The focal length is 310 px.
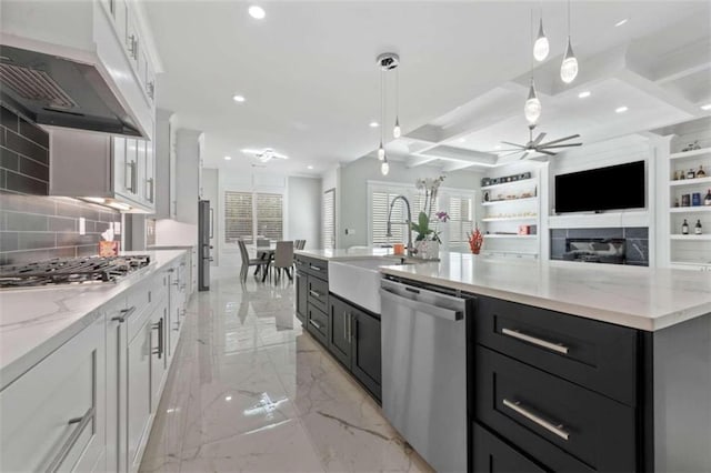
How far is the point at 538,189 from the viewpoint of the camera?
22.5 ft

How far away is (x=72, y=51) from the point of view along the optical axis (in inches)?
40.2

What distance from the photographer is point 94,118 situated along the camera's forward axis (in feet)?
5.25

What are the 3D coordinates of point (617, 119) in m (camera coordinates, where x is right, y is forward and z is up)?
(4.08, 4.77, 1.83)

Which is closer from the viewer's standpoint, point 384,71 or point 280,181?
point 384,71

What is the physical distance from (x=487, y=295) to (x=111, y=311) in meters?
1.24

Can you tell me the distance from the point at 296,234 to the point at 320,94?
5394mm

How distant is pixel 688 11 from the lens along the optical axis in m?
2.39

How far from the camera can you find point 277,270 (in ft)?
23.0

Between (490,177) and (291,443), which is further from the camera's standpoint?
(490,177)

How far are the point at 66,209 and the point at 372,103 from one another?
3.31 m

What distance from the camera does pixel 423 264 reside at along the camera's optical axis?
1875 mm

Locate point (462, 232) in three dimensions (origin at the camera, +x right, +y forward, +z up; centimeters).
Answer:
(304, 867, 11)

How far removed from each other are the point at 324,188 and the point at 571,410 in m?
8.02

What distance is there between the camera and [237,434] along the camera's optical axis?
164 centimetres

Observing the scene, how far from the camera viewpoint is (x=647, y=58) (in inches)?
121

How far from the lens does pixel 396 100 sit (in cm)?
385

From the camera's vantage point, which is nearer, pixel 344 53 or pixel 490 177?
pixel 344 53

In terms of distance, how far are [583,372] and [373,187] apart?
23.0 feet

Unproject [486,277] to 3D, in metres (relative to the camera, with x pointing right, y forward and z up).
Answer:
(0.57, 1.34, -0.18)

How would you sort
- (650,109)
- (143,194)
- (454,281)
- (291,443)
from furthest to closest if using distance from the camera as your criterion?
(650,109)
(143,194)
(291,443)
(454,281)

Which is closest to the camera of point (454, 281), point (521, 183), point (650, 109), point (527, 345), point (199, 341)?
point (527, 345)

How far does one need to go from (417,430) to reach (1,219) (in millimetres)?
2023
